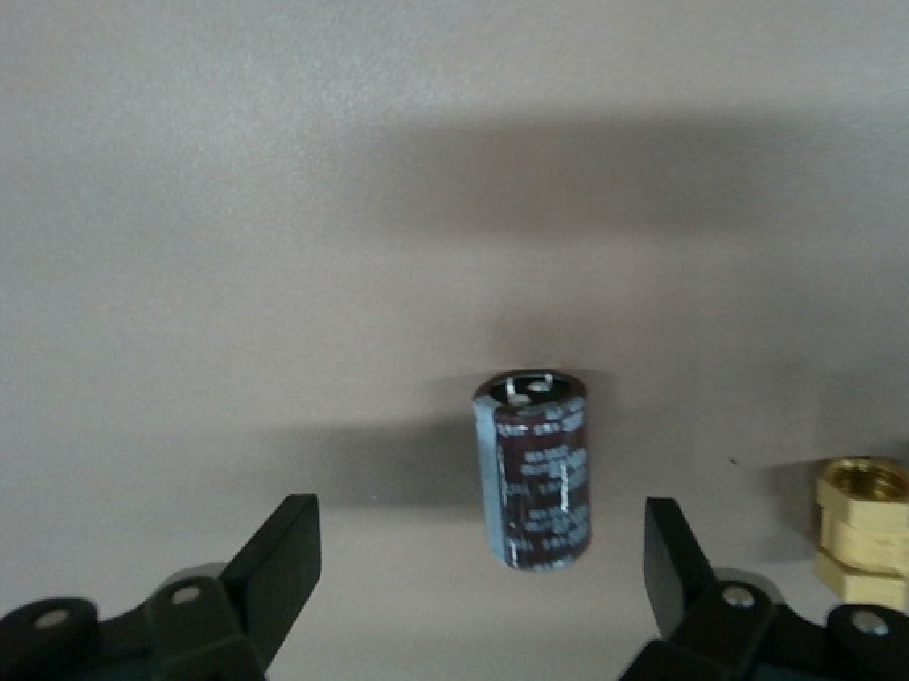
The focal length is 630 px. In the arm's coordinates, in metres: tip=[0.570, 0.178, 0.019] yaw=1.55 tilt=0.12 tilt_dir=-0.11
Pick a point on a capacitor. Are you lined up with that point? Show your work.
Capacitor: at (536, 469)
Going straight down, the gripper lands at: (481, 529)
Error right in the picture ~ 0.015 m
Error up in the picture ~ 0.020 m
Picture right, in the arm's axes = (cos(yaw), sin(yaw)) = (cos(1.55), sin(1.55)) = (0.021, 1.000)
Picture up, in the arm's axes = (-sin(yaw), cos(yaw)) = (-1.000, 0.021)
Move = error right * picture right + error up * picture up = 0.015 * (0.021, 1.000) + 0.020 * (-1.000, 0.021) = (-0.020, 0.015) m
Target = tip + move = (0.570, 0.178) + (-0.020, 0.015) = (0.550, 0.193) m
Distance to move = sqrt((-0.020)**2 + 0.015**2) = 0.025 m
Lined up (within 0.02 m)? 0.025 >= 0.02, so no
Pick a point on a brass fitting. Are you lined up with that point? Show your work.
Brass fitting: at (871, 528)
Going straight down, the gripper lands at: (481, 529)
Error right in the picture ~ 0.105 m
Error up in the picture ~ -0.001 m
Picture right, in the arm's axes = (cos(yaw), sin(yaw)) = (cos(1.55), sin(1.55)) = (0.021, 1.000)
Picture up, in the arm's axes = (-sin(yaw), cos(yaw)) = (-1.000, 0.021)
Move = error right * picture right + error up * picture up = 0.105 * (0.021, 1.000) + (-0.001) * (-1.000, 0.021) = (0.003, 0.105) m
Target = tip + move = (0.570, 0.178) + (0.003, 0.105) = (0.573, 0.283) m
Distance to move = sqrt(0.003**2 + 0.105**2) = 0.105 m
Lined up (within 0.02 m)? 0.105 >= 0.02, so no
